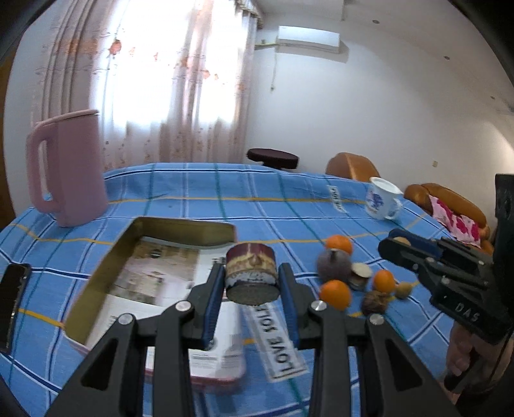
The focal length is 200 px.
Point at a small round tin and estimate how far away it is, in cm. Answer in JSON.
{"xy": [251, 278], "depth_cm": 10.3}
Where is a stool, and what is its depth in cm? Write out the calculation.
Location: (272, 157)
Edges: (246, 152), (298, 164)
Size in pixels = sqrt((298 - 246)^2 + (164 - 152)^2) = 53 px
Real size ≈ 58.8 cm
Distance from the camera = focal length * real size / size in pixels = 200 * 58.8 / 53 = 221.9 cm
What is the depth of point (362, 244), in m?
0.340
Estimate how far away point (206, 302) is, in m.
0.082
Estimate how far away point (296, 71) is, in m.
1.991
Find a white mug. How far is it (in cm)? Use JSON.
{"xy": [382, 198], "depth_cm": 44.0}
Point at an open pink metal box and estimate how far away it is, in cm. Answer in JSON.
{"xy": [96, 282], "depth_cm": 14.7}
